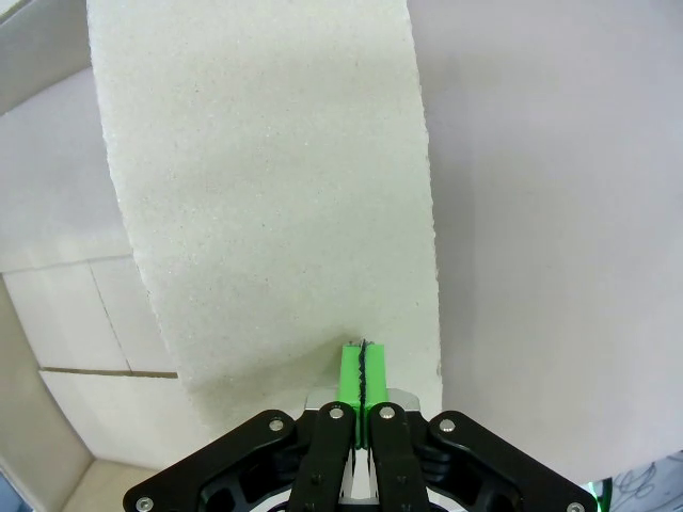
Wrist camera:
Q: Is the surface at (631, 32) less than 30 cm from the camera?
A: yes
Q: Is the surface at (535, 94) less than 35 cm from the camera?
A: yes
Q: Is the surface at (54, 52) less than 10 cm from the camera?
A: no
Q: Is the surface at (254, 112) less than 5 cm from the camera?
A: no
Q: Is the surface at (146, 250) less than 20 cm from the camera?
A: yes
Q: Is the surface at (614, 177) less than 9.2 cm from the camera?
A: no
